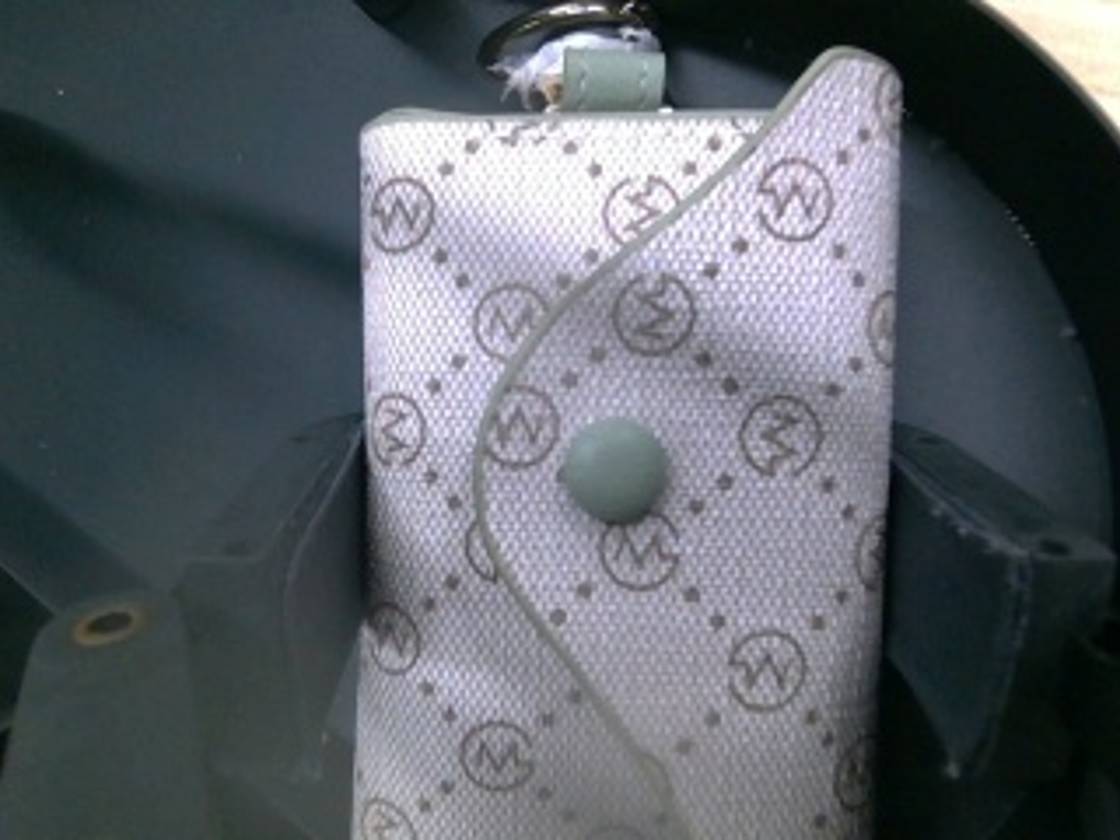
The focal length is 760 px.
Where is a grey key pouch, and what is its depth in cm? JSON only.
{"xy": [631, 509], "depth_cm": 7.6}
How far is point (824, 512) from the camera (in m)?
0.077
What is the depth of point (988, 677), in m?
0.067
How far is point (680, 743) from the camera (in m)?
0.079
